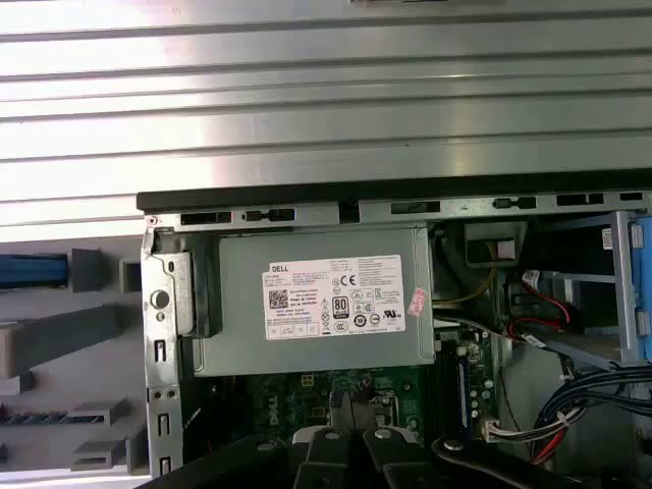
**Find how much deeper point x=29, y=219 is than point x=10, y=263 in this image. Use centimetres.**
Point x=29, y=219 is farther by 10.4 cm.

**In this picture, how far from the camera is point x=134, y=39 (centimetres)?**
38.2 cm.

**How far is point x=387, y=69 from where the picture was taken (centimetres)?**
Maybe 38.7 cm.

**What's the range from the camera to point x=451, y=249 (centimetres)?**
Maybe 37.5 cm.

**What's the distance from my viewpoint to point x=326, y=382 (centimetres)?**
35.9 cm from the camera.

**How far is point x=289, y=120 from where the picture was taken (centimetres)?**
It's about 38.4 cm away.

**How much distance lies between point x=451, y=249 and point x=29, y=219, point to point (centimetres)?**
About 39.9 cm, straight-line.

